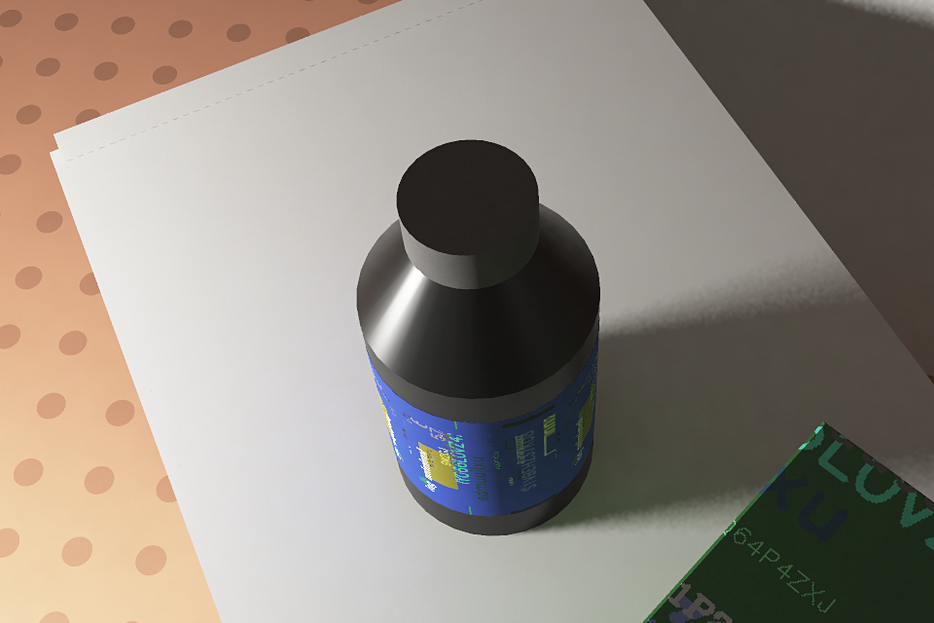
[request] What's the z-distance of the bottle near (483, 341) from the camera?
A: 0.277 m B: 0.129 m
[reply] A
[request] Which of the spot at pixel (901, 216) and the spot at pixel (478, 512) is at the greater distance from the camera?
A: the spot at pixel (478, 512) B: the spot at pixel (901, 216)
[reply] B
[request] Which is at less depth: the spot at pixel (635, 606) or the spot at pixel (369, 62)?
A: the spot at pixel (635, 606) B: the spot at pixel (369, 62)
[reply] A
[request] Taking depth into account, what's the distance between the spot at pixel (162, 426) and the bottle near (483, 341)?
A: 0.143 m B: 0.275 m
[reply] A
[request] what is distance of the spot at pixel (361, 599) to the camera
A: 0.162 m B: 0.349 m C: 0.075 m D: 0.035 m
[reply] B
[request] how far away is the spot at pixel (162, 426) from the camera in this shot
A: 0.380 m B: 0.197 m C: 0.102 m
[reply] A
